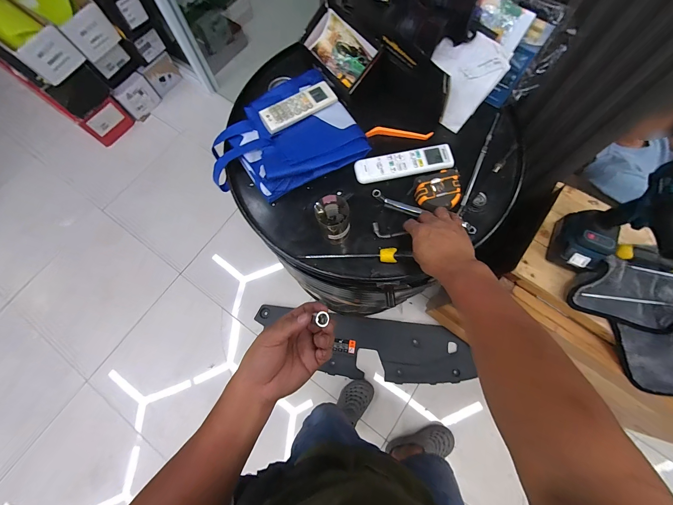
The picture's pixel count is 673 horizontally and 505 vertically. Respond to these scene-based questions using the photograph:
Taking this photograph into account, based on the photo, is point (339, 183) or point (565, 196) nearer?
point (339, 183)

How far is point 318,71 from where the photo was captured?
0.588 metres

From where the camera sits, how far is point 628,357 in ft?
1.893

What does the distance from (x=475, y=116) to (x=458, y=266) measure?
38.0cm

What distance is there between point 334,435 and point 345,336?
27.05 inches

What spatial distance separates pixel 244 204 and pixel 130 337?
129.2 cm

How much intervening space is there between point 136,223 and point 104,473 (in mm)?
1199

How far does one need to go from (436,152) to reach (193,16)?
1.949 meters

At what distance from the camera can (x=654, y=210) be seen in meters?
0.420

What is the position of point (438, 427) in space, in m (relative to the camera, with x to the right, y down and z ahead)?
(0.408, 0.702, 1.143)

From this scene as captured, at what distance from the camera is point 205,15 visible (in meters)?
1.672

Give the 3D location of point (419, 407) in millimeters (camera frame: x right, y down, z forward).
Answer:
(353, 658, 1214)

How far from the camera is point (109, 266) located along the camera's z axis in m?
1.572

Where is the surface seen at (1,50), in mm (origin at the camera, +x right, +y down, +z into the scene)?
(-1603, -965, 1362)

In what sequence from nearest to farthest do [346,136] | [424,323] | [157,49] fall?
[346,136] < [424,323] < [157,49]

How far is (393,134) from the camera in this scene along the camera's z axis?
1.842ft

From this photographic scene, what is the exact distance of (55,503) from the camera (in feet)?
4.243

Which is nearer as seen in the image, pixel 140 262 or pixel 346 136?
pixel 346 136

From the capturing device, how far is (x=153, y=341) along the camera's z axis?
139.5cm

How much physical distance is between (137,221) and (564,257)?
183.1 centimetres

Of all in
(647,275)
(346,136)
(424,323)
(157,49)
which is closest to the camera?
(346,136)

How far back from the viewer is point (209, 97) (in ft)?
5.516

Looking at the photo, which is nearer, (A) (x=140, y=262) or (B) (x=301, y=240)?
(B) (x=301, y=240)
